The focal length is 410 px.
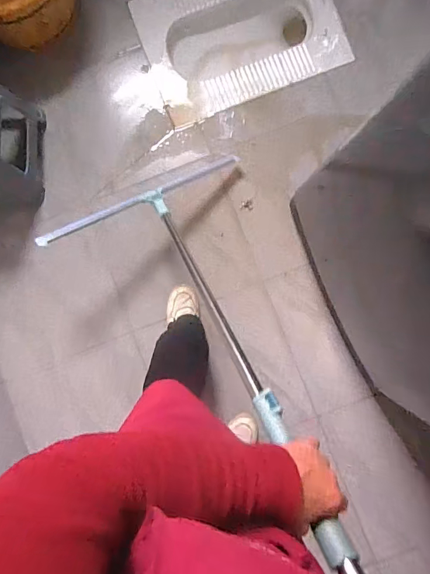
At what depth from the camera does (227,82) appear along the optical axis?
4.040ft

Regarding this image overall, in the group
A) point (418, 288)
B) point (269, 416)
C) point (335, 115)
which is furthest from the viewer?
point (418, 288)

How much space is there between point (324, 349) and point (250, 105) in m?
0.760

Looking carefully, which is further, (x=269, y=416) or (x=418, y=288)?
(x=418, y=288)

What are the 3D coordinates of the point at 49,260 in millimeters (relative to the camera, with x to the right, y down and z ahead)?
(-491, -82, 1187)

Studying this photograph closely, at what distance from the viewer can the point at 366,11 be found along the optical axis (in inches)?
51.47

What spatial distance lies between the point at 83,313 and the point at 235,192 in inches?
22.71

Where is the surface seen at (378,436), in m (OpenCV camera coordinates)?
(0.446, 0.404, 1.207)

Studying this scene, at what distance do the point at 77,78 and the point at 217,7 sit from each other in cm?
52.0

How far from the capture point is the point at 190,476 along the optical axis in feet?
1.203

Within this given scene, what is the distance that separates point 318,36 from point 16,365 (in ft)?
4.451

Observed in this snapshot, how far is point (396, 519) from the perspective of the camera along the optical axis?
1194 millimetres

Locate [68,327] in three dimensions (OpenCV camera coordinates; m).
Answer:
(-0.430, 0.115, 1.192)

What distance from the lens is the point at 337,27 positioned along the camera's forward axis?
3.992ft

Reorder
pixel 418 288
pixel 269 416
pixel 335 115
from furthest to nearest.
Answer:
1. pixel 418 288
2. pixel 335 115
3. pixel 269 416

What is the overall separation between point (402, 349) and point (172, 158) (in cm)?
91.9

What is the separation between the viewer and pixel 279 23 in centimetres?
134.7

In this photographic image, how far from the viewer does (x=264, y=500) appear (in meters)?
0.414

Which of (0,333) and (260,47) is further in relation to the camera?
(260,47)

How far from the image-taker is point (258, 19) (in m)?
1.306

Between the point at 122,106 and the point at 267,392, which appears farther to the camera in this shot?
the point at 122,106

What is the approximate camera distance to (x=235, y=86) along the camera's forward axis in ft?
4.030

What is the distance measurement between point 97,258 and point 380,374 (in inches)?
37.54
